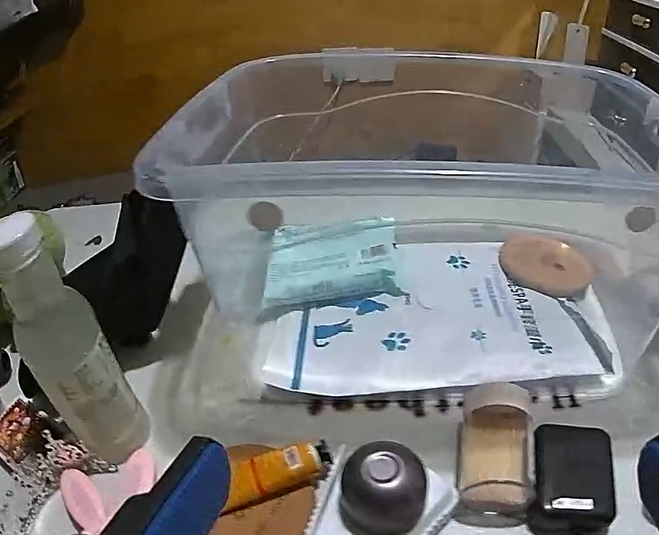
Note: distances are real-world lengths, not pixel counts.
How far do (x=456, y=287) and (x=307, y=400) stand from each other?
0.150 meters

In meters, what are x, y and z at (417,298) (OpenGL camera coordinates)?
(0.061, -0.022, -0.337)

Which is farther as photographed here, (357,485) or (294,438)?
(294,438)

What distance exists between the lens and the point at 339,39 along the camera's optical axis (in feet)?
3.494

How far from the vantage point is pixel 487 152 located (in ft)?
1.526

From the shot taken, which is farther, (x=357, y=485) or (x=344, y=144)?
(x=344, y=144)

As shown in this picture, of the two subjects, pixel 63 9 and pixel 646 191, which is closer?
pixel 646 191

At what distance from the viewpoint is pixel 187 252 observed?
56.3 cm

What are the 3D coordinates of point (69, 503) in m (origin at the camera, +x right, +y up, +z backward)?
(-0.200, -0.163, -0.299)

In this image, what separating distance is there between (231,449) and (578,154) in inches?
16.36

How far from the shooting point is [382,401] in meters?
0.372

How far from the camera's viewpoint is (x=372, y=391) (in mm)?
368

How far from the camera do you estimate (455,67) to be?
422mm

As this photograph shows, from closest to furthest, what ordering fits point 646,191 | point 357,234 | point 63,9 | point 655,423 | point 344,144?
point 646,191 < point 357,234 < point 655,423 < point 344,144 < point 63,9

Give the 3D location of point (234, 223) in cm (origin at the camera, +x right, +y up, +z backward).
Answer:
(-5.3, 2.5, -27.2)

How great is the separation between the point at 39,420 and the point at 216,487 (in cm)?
34.5

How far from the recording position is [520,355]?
1.203ft

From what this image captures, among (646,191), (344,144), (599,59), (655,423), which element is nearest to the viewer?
(646,191)

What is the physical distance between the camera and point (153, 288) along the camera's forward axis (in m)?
0.385

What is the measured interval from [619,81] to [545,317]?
0.246 metres

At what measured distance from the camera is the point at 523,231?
258 millimetres

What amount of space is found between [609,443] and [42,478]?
0.427 meters

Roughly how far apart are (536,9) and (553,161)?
0.741m
